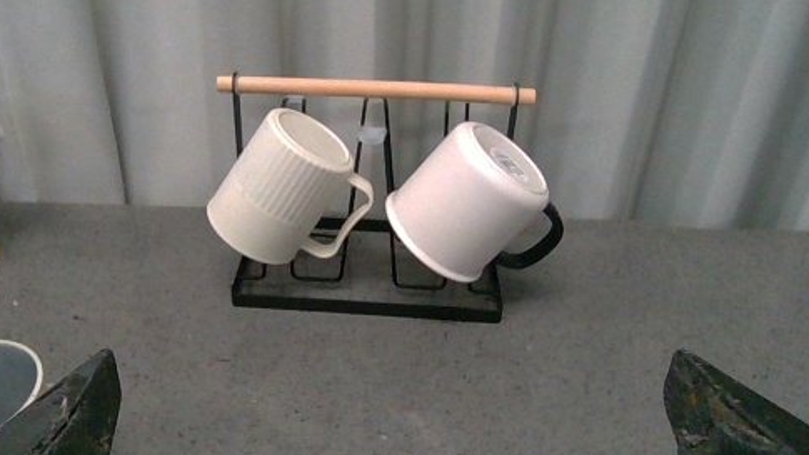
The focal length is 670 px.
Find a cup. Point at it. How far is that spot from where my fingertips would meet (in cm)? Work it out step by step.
Where the fingertips would meet: at (377, 367), depth ≈ 10.0 cm
Cup: at (266, 209), depth ≈ 48.9 cm
Ahead = object depth − fingertip depth = 48.9 − 10.0 = 38.9 cm
Right of the fingertips ≈ -5.1 cm
Down from the fingertips ≈ -2.9 cm
Total distance = √(ahead² + right² + down²) = √(38.9² + (-5.1)² + (-2.9)²) = 39.3 cm
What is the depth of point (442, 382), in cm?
48.5
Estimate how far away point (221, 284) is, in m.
0.588
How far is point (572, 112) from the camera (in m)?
0.663
